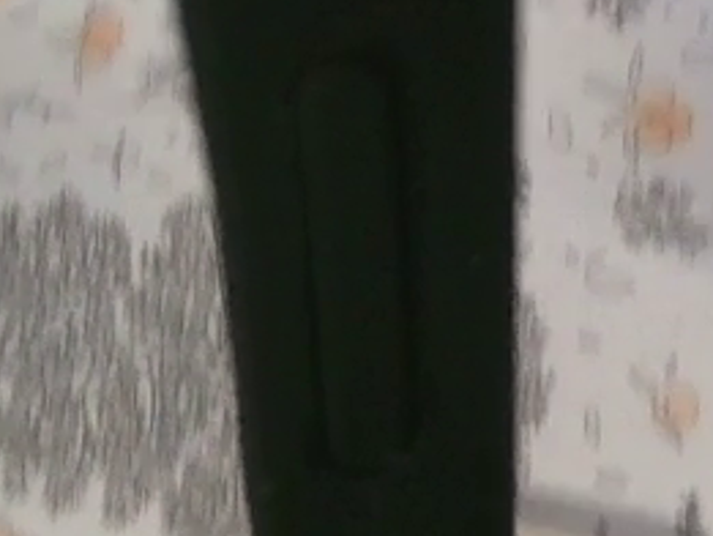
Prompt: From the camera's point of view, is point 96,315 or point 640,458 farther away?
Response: Point 96,315

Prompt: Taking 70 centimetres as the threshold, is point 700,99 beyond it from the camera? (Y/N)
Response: N

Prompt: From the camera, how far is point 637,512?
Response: 24.3 centimetres

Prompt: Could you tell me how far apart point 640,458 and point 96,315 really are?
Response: 13.3 centimetres

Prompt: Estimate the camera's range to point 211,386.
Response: 27.5 centimetres

